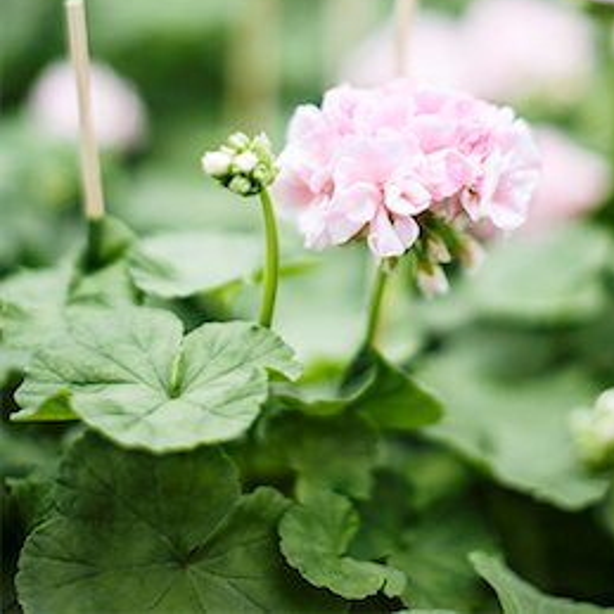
From where this photo was taken, how far away is the green stem located at (269, 261)?
Options: 72 cm | 137 cm
72 cm

Distance, the plant support stick located at (84, 110) to the green stem located at (269, 261)?
Options: 10 cm | 19 cm | 35 cm | 5 cm
10 cm

What's the depth to the plant support stick located at (84, 110)?
Options: 596 cm | 302 cm | 153 cm | 78 cm
78 cm

What distance separates the spot at (453, 157) from the camera?
Options: 98 cm | 69 cm
69 cm

How far off is the green leaf located at (155, 378) from whoever took this picture?
Options: 119 cm | 69 cm
69 cm

Please report the distance between the lens and the flower cluster located at (406, 171).
Options: 19 cm | 68 cm | 129 cm | 36 cm
68 cm

Estimate the camera's range to the spot at (463, 209).
Options: 37 cm | 70 cm
70 cm

